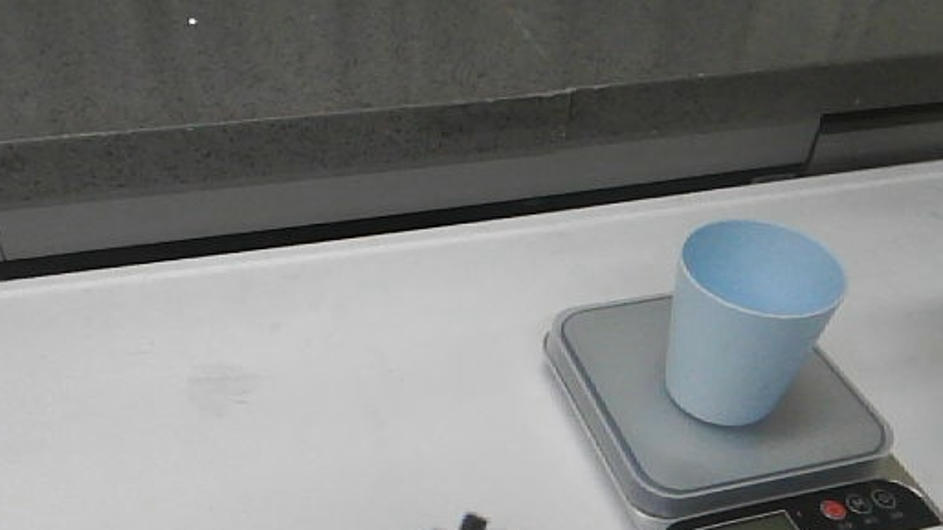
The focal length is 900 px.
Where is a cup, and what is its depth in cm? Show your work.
Pixel: (760, 287)
Edges: (737, 423), (770, 224)
Size in the image = √((770 - 737)² + (423 - 224)²) = 202 px
True size ≈ 9.9 cm
Depth = focal length · true size / size in the image = 900 · 9.9 / 202 = 44.1 cm
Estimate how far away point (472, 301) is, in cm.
58.5
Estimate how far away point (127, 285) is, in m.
0.586
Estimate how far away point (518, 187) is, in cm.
65.7
